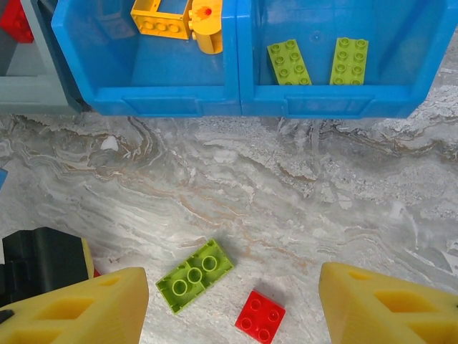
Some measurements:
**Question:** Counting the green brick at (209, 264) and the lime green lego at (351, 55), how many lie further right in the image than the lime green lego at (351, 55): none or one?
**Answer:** none

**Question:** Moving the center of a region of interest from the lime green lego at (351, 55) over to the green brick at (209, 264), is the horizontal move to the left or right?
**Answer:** left

